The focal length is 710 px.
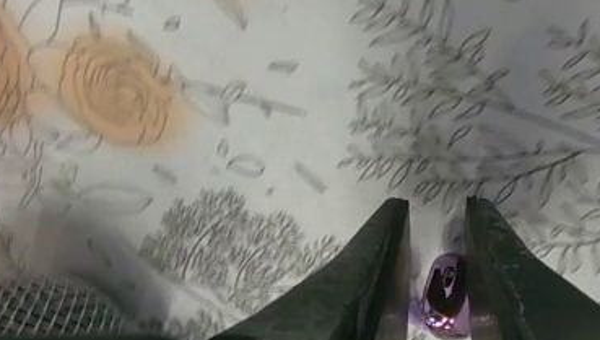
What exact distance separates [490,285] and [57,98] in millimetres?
117

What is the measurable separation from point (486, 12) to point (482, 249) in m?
0.044

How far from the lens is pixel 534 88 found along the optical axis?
128mm

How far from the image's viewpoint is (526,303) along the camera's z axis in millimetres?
85

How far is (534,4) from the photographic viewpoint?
12.0 cm

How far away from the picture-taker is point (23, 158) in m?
0.191

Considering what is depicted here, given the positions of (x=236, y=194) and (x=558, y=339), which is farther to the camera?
(x=236, y=194)

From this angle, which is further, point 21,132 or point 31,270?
point 31,270

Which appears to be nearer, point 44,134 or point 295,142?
point 295,142

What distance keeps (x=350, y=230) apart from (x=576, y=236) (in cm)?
5.1

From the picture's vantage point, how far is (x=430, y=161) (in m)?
0.146

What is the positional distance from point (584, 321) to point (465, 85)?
0.066m

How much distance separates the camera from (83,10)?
0.159m

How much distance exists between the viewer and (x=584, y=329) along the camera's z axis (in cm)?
7.4

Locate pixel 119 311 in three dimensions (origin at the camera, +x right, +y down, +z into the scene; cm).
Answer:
(-4.5, 3.6, 19.8)

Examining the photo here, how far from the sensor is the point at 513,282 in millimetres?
92

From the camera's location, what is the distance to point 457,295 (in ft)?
0.511

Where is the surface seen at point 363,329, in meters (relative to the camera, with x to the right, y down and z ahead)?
(0.008, 0.019, 0.086)

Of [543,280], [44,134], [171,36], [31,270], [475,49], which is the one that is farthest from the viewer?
[31,270]

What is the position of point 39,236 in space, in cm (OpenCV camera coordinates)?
(-6.7, 1.7, 20.4)

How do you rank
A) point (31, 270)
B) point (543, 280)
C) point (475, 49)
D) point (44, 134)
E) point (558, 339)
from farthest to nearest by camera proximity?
1. point (31, 270)
2. point (44, 134)
3. point (475, 49)
4. point (543, 280)
5. point (558, 339)

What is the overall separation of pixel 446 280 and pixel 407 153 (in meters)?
0.032
